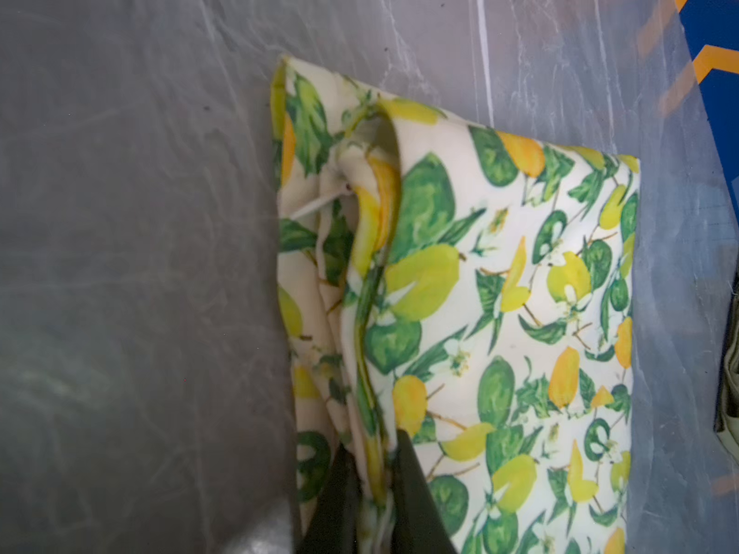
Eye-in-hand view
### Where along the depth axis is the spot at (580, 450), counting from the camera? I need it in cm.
15.5 cm

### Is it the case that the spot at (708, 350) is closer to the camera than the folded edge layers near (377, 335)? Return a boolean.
False

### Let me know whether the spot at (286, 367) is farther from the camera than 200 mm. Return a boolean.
False

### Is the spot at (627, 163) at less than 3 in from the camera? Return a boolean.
False

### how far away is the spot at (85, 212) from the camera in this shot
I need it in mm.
70 mm

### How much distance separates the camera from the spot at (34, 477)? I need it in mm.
66 mm

